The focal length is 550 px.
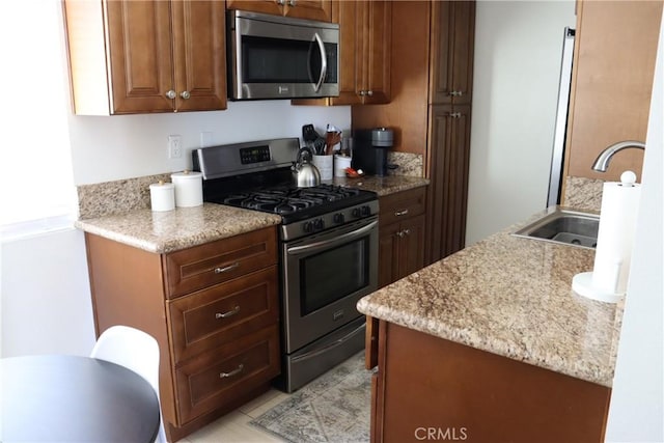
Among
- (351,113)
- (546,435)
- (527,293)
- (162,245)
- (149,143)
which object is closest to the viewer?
(546,435)

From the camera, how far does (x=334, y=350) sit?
9.80 feet

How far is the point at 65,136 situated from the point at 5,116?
234mm

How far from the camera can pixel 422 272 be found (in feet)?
5.64

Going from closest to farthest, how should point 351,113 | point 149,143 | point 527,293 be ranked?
point 527,293 → point 149,143 → point 351,113

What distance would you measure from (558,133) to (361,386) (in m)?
1.97

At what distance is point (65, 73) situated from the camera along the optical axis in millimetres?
2326

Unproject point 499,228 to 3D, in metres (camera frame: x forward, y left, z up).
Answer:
(4.15, -1.26, -0.05)

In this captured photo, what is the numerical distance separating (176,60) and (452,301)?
5.34 feet

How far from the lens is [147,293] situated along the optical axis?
2.23 metres

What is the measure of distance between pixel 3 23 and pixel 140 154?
2.49 feet

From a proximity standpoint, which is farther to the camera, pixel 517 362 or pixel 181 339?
pixel 181 339

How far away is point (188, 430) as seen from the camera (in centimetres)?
245

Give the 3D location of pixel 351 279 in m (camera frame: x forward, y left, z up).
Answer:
(3.04, -0.11, -0.32)

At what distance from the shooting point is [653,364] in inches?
31.3

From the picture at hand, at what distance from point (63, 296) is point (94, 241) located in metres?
0.28

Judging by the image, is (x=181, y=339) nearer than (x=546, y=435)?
No

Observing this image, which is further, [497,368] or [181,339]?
[181,339]

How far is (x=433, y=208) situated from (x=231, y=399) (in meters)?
1.94

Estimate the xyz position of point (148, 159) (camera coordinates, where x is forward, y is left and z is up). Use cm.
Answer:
(269, 89, 30)

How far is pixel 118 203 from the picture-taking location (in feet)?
8.46

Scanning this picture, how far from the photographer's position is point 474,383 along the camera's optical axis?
4.49 feet

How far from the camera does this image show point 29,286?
7.61ft
